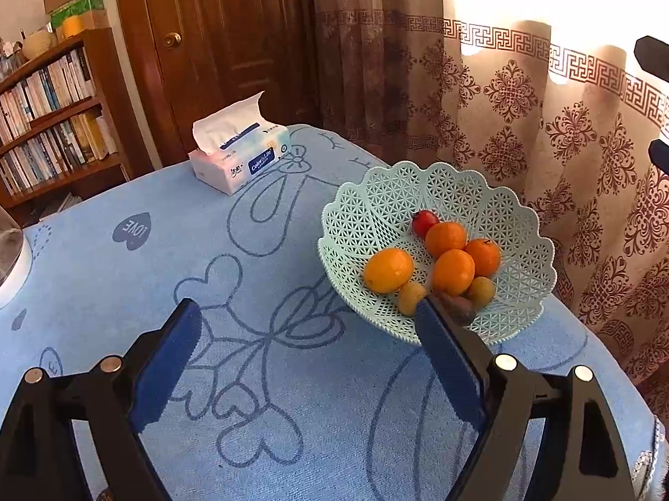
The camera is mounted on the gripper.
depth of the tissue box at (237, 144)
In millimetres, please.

~404mm

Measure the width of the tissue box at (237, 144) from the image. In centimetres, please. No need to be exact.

~13cm

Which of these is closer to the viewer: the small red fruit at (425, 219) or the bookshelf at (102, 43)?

the small red fruit

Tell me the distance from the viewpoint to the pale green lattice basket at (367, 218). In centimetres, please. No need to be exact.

~31cm

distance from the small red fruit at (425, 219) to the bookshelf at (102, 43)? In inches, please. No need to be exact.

~49in

